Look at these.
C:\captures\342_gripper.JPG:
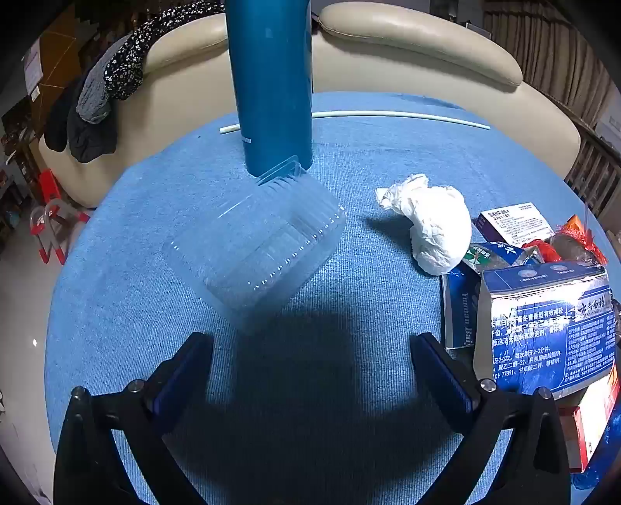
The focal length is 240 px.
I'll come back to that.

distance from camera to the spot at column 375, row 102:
358 mm
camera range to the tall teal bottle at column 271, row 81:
137 mm
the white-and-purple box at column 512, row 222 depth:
149 mm
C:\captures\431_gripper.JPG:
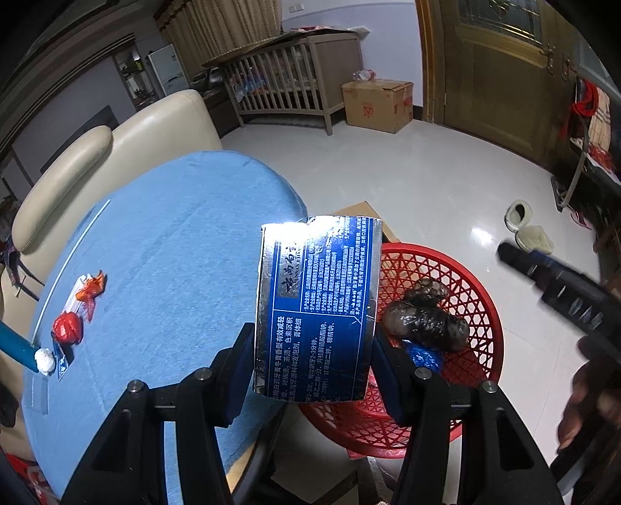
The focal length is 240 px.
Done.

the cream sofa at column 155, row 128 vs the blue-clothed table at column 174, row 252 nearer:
the blue-clothed table
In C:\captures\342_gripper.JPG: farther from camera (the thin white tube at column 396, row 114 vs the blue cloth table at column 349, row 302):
the thin white tube
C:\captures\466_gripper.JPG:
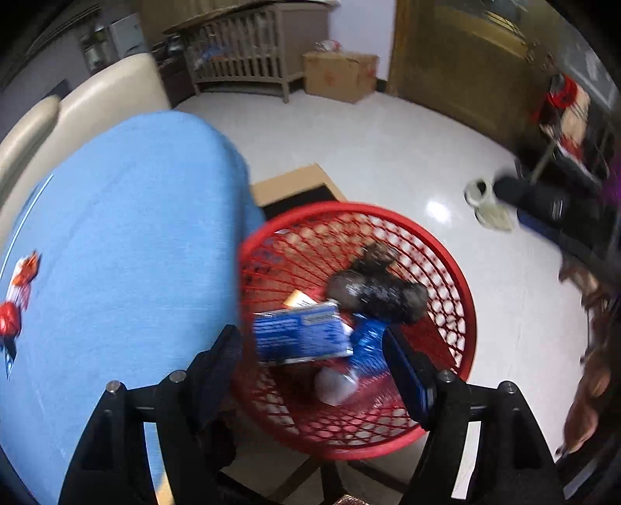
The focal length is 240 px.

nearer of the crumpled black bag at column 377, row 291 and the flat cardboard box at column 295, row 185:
the crumpled black bag
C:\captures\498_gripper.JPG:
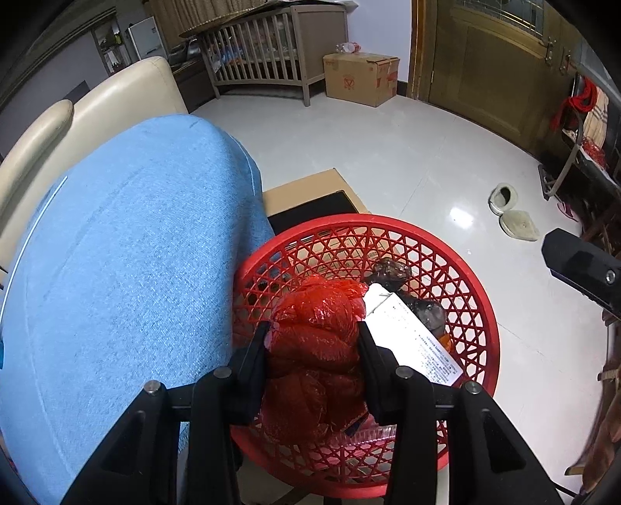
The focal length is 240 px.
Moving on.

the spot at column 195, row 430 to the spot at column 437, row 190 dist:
1195 mm
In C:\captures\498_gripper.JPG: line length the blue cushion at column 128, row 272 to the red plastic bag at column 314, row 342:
173 mm
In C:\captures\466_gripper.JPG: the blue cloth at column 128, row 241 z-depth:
181 mm
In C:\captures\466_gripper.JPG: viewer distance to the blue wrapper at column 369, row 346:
248 mm
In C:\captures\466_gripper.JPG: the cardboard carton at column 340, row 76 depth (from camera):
1343 mm
